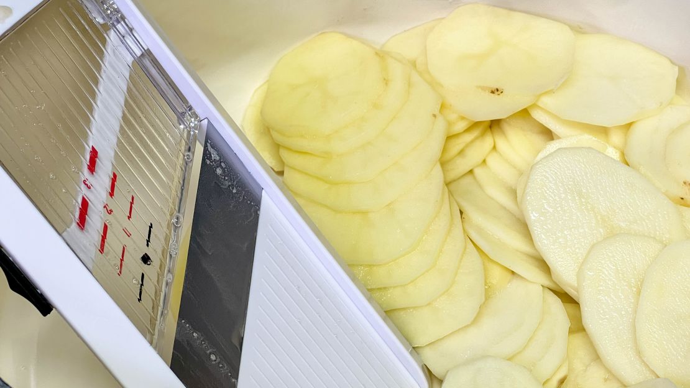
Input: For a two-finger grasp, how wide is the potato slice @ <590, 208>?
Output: ~0.070 metres
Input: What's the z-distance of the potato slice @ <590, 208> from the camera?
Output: ~0.446 metres
